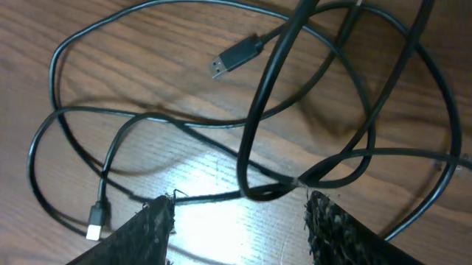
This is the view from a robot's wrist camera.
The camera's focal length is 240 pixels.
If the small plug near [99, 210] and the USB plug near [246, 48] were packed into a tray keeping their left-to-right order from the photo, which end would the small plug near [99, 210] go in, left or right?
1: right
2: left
2
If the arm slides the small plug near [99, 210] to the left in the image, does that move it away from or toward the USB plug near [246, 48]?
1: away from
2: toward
1
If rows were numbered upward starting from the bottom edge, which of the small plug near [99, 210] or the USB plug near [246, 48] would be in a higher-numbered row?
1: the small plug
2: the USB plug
2
